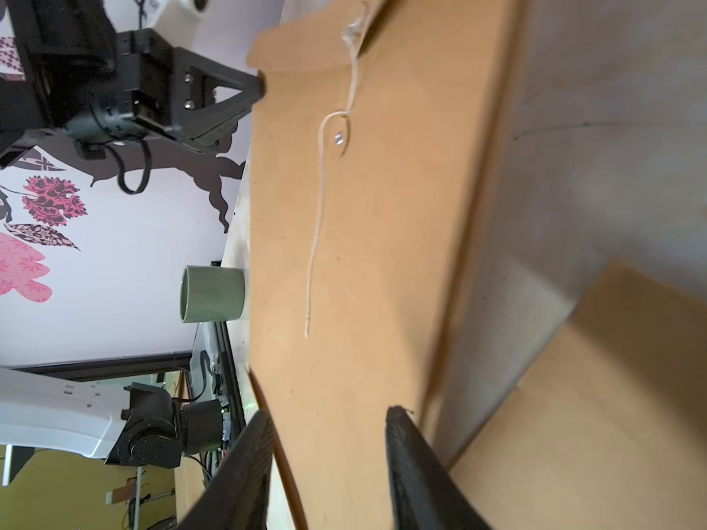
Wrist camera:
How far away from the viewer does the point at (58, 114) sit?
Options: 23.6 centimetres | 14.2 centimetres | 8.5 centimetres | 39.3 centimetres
23.6 centimetres
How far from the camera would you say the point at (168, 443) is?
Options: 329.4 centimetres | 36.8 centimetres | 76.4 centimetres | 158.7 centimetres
36.8 centimetres
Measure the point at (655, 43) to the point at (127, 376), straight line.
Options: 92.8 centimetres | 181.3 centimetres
92.8 centimetres
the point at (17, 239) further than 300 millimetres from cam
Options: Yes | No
Yes
